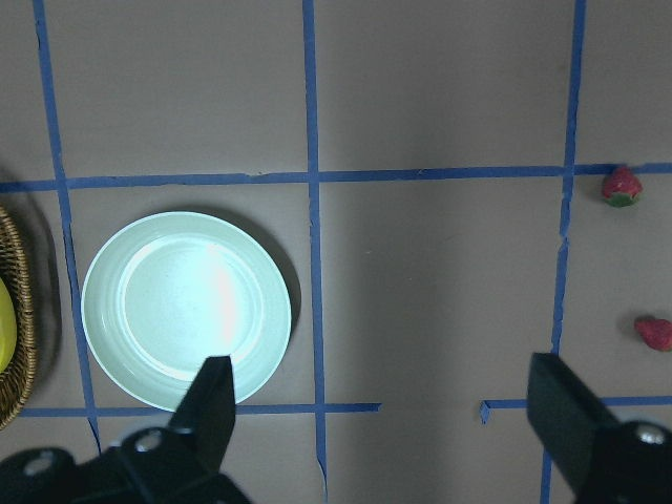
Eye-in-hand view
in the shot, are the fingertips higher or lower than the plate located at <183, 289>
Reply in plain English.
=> The fingertips are lower in the shot.
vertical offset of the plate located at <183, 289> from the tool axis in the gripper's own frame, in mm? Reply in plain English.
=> For the arm to point straight at the plate located at <183, 289>, its up/down shift in the gripper's own frame is 64 millimetres down.
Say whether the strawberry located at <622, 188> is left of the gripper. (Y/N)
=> N
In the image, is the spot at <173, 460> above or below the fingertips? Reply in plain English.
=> In the image, the spot at <173, 460> is below the fingertips.
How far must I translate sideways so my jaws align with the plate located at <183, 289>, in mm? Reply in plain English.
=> The side offset from the fingertips to the plate located at <183, 289> works out to 175 millimetres left.
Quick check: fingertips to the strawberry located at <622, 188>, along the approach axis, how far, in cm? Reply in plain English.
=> Only counting the approach direction, the strawberry located at <622, 188> is forward of the fingertip plane by 29.2 centimetres.
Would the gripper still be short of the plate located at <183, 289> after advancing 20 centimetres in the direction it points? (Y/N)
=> Y
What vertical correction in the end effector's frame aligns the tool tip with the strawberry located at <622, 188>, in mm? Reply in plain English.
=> For the arm to point straight at the strawberry located at <622, 188>, its up/down shift in gripper coordinates is 35 millimetres up.
